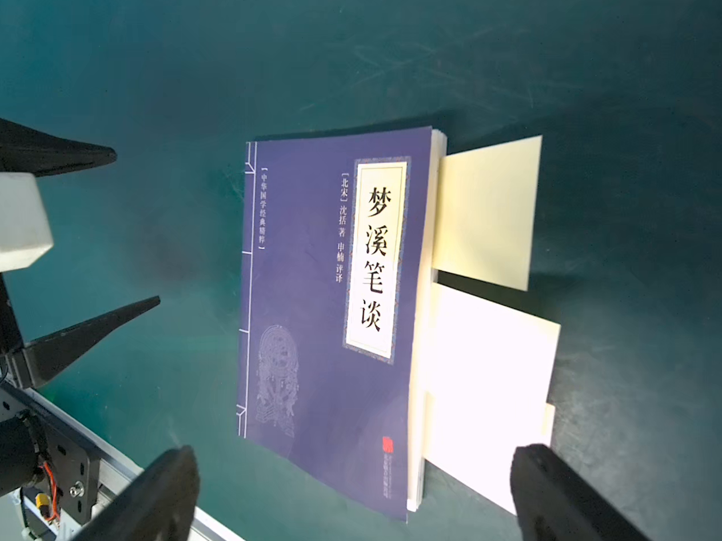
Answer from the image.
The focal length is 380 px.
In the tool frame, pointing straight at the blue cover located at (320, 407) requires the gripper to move down.
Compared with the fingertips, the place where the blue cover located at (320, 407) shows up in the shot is higher.
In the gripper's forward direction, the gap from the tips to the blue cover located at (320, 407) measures 4.4 inches.
